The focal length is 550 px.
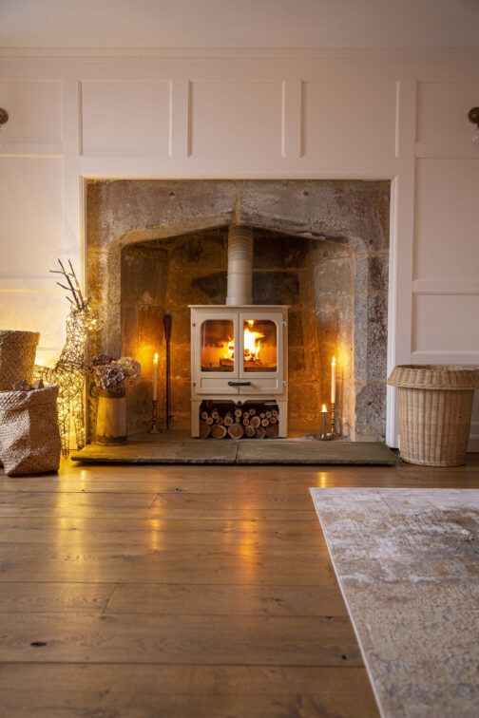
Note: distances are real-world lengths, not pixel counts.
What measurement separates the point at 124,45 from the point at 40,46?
0.55 meters

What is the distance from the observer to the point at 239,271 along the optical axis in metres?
3.97

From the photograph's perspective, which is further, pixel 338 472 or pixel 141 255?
pixel 141 255

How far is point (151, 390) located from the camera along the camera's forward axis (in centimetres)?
424

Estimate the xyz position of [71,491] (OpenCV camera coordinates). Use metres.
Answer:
(-0.85, 0.67, 2.77)

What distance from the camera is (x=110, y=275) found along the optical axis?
151 inches

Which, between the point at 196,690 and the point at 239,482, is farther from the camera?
the point at 239,482

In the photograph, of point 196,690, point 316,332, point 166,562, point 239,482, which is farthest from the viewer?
point 316,332

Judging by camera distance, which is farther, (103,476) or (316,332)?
(316,332)

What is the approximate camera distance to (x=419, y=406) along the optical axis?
332cm

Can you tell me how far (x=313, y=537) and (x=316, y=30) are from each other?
3.06m

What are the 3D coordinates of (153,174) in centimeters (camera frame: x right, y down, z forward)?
(-58, -125, 370)

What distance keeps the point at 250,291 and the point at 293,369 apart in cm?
87

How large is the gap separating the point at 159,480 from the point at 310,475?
2.77ft

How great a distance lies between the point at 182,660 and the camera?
1.31 m

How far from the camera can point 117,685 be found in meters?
1.22

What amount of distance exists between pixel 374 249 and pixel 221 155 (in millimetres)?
1224

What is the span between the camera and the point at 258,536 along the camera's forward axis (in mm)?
2141

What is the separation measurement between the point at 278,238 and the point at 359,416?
1644mm

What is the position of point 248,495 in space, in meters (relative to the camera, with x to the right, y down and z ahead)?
(0.04, 0.67, 2.68)

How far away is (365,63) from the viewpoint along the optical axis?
366 centimetres

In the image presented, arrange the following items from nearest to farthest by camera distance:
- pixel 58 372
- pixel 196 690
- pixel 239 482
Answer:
pixel 196 690, pixel 239 482, pixel 58 372

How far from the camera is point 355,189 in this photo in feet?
12.3
